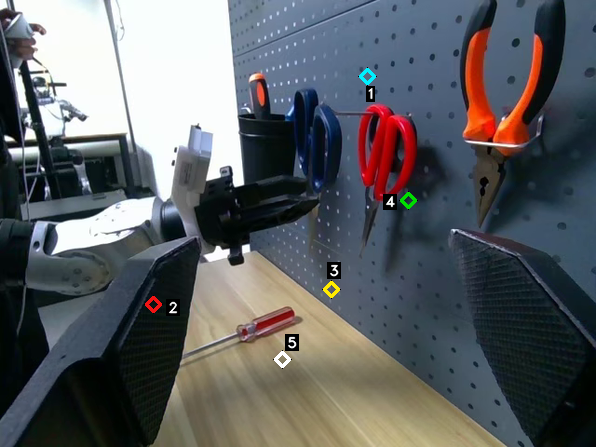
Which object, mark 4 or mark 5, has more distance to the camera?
Of mark 4 and mark 5, the one farther from the camera is mark 5.
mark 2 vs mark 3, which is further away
Of mark 2 and mark 3, the camera is farther from mark 3.
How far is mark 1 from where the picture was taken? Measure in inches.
Measured from the camera, mark 1 is 14.9 inches away.
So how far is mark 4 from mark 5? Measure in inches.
Mark 4 and mark 5 sit about 10.0 inches from each other.
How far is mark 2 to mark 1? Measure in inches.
The distance of mark 2 from mark 1 is about 14.4 inches.
